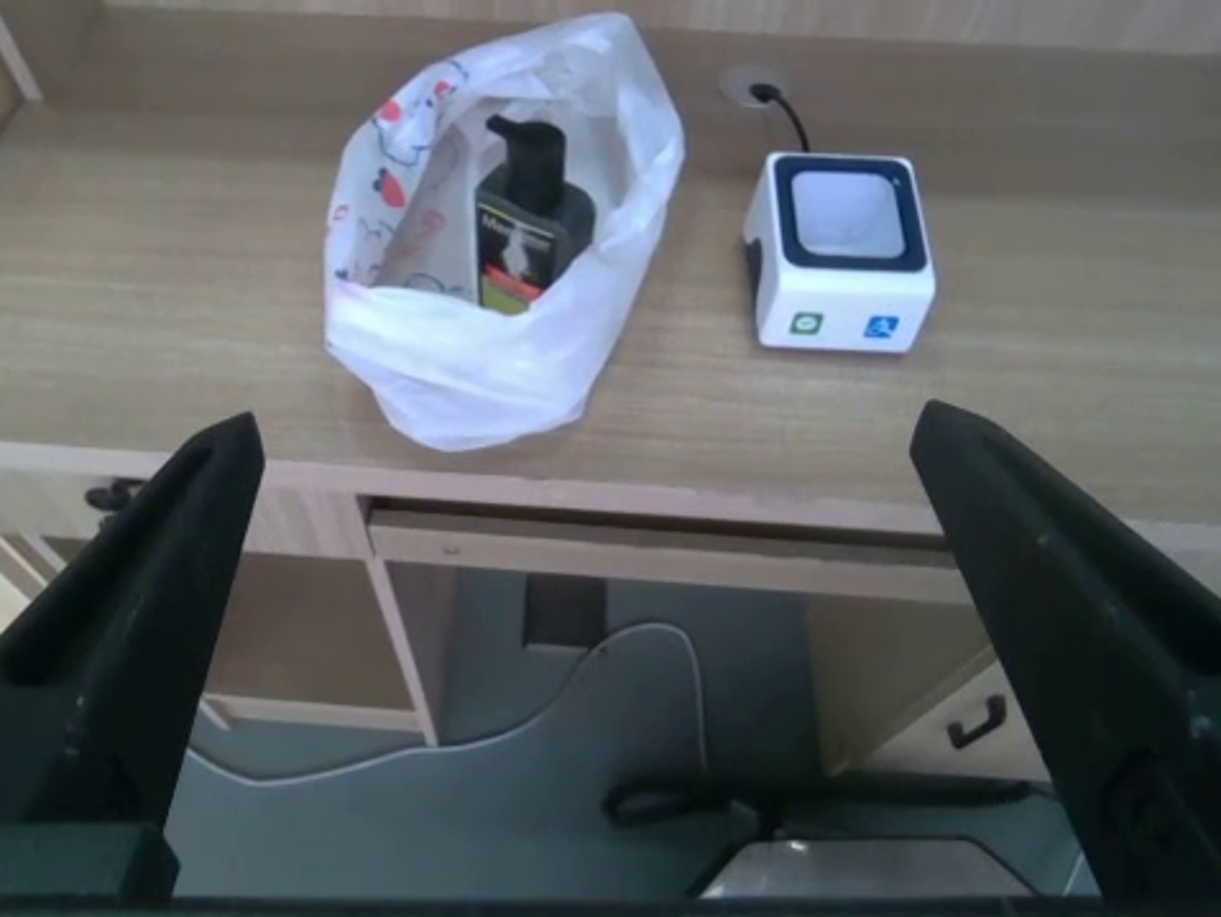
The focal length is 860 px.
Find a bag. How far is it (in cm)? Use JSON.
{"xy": [481, 376], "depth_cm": 44.6}
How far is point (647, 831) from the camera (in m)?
1.035
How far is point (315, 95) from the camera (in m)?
0.678
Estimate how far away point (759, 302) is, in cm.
53.0
